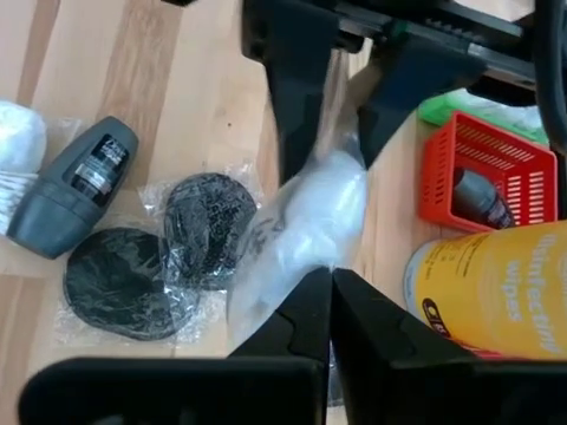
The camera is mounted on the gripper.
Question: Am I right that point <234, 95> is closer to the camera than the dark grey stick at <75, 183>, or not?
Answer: no

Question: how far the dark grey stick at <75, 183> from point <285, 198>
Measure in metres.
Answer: 0.186 metres

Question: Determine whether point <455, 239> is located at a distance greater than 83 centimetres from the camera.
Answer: no

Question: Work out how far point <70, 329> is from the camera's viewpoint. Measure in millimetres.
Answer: 270 millimetres

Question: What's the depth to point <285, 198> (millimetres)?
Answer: 125 millimetres

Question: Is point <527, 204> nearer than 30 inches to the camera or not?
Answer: yes

